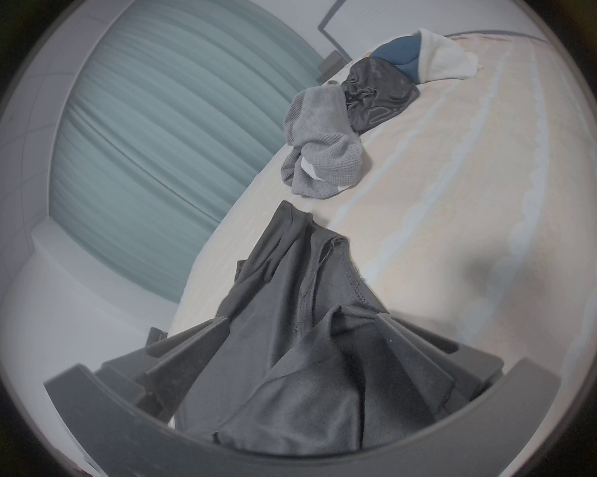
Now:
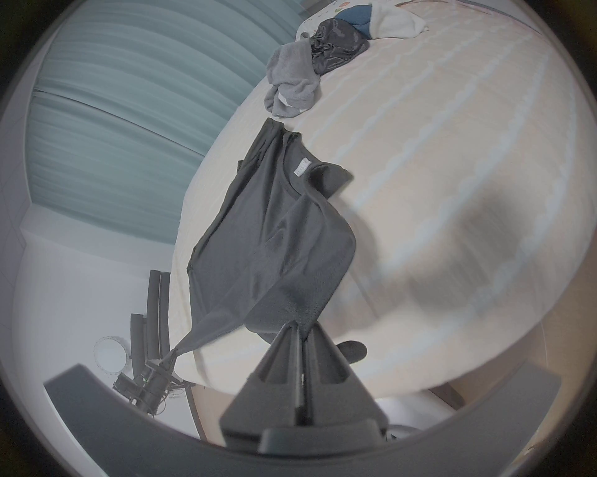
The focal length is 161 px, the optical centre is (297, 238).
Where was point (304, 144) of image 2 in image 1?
[359, 266]
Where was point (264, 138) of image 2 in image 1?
[277, 237]
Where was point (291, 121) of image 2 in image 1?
[323, 206]
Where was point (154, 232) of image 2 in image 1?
[161, 288]
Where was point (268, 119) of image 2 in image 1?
[283, 203]
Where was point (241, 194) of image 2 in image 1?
[238, 320]
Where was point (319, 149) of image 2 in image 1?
[405, 297]
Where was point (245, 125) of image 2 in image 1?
[258, 198]
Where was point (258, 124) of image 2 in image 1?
[272, 201]
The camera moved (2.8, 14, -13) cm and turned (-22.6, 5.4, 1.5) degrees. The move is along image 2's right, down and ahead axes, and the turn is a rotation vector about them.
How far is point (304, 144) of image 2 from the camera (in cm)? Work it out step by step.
In image 1: (359, 266)
Lens distortion: too large to triangulate
Estimated depth ≈ 26.1 cm
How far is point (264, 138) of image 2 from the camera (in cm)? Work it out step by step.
In image 1: (277, 237)
Lens distortion: too large to triangulate
Estimated depth ≈ 30.5 cm
